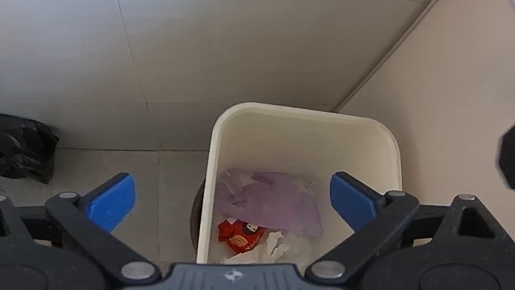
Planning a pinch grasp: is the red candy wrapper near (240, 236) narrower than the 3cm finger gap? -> no
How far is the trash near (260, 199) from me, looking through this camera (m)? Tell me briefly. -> The distance between the lens and the trash near (260, 199) is 0.493m.
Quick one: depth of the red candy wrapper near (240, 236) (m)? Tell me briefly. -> In camera coordinates, the red candy wrapper near (240, 236) has a depth of 0.473m.
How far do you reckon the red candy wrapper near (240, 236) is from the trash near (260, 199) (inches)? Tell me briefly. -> As the crow flies, the red candy wrapper near (240, 236) to the trash near (260, 199) is 2.6in.
